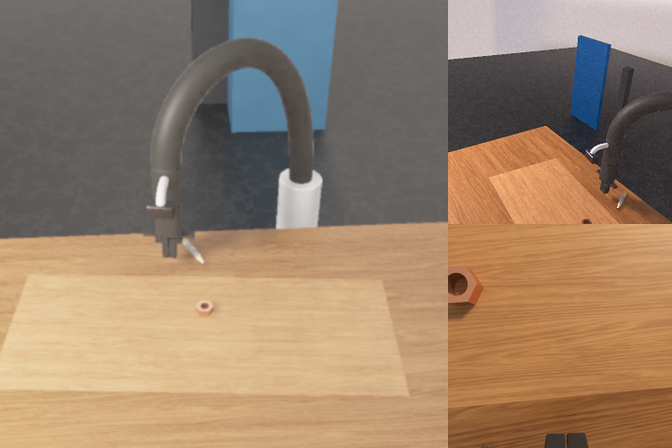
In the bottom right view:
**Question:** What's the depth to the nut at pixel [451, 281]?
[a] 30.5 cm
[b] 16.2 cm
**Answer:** [b]

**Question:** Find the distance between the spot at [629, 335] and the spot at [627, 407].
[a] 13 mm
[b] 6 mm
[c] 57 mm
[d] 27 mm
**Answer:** [c]

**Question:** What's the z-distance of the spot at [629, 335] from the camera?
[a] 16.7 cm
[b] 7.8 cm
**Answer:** [a]

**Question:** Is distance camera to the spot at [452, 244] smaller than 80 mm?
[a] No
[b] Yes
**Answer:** [a]

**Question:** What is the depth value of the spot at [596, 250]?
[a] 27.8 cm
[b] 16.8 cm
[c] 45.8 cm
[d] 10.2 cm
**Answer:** [b]

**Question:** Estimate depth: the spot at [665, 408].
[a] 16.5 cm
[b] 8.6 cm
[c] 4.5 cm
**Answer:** [a]

